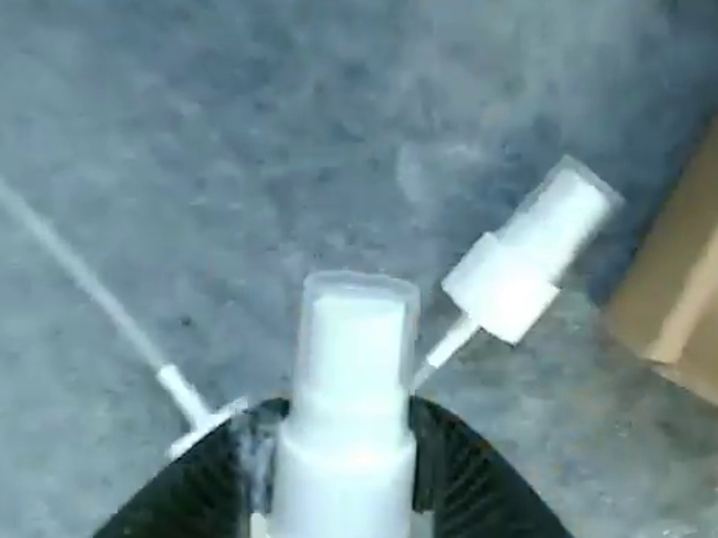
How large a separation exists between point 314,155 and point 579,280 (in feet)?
0.241

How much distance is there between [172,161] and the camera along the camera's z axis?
183 millimetres

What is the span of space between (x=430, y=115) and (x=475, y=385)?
70mm

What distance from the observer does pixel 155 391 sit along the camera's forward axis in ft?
0.627

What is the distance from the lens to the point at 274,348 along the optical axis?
7.29 inches

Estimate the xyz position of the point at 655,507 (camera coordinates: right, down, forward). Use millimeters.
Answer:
(77, 62, 177)

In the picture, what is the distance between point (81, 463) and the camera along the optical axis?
196 millimetres

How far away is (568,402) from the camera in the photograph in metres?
0.176

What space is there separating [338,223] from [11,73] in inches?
3.66

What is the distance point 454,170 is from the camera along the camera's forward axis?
174mm

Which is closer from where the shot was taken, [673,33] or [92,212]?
[673,33]

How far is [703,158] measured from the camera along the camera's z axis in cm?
15.9

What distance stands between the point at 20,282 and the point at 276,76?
0.089 meters

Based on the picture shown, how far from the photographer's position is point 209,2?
177 millimetres

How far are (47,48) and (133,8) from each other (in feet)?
0.083

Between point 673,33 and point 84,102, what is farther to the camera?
point 84,102

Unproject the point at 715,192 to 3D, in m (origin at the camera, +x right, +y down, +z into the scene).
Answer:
(0.074, -0.016, 0.143)

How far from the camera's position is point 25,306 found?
0.193m

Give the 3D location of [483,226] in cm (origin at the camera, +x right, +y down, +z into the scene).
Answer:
(3.1, -1.1, 17.4)

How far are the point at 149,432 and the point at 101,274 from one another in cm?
4.5
